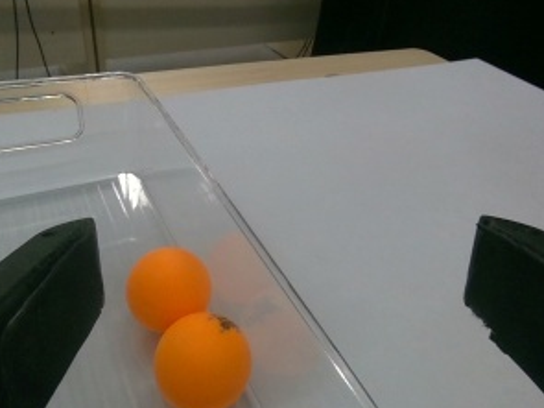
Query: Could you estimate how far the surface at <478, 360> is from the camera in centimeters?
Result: 22.5 centimetres
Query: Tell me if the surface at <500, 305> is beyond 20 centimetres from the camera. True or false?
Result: false
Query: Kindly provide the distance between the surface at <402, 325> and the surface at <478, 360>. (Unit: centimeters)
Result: 4.2 centimetres
